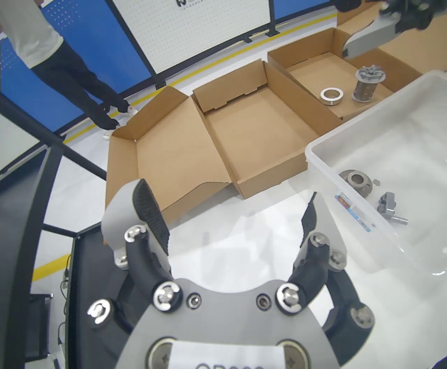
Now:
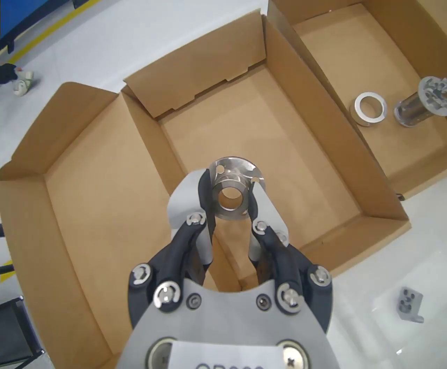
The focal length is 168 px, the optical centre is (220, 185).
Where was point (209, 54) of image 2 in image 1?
[235, 80]
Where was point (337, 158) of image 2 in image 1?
[310, 119]
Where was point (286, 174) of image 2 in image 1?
[278, 132]
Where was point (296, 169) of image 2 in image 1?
[285, 129]
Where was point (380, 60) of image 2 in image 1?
[343, 74]
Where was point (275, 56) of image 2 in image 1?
[271, 78]
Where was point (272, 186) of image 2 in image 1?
[270, 138]
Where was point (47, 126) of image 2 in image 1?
[154, 108]
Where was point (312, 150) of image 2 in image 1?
[296, 119]
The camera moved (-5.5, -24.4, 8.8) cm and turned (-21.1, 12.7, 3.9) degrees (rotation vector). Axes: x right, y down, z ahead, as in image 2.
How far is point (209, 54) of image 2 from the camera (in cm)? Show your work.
In image 1: (235, 80)
Lens distortion: too large to triangulate
Estimated depth ≈ 21.5 cm
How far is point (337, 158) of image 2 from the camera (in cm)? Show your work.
In image 1: (310, 119)
Lens distortion: small
Corrected for the turn = (310, 119) rotated by (21.1, -12.7, -3.9) degrees = (275, 37)
Parallax in y = 37 − 158 = -121 px
Pixels from centre = 37 − 185 = -148 px
Depth = (focal length × move down − pixels from centre × move ahead) / parallax = (168 × (-24.4) − (-148) × 8.8) / (-121) = (-4099.2 − (-1302.4)) / (-121) = -2796.8 / (-121) = 23.1 cm
